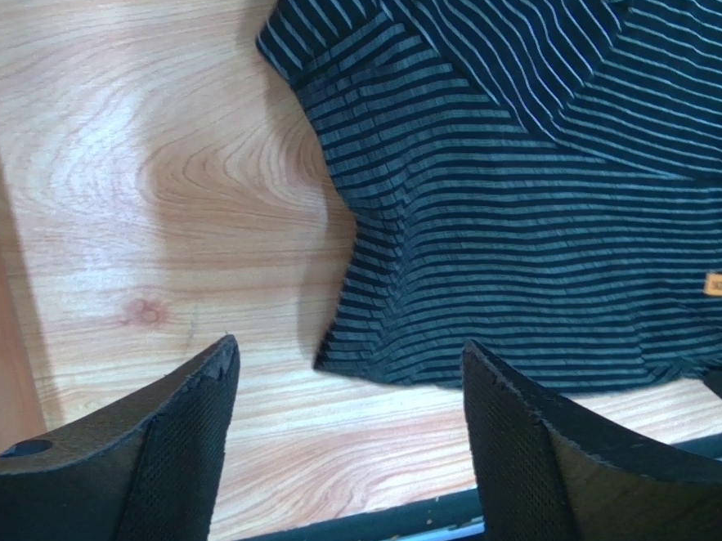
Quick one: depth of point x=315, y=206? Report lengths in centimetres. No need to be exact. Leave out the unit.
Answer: 20
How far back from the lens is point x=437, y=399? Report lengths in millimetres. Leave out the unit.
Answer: 243
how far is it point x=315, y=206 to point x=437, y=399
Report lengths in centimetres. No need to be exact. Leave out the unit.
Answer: 11
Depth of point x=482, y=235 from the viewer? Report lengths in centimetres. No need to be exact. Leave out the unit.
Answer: 22
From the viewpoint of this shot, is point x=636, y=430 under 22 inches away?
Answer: yes
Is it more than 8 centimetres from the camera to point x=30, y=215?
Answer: yes
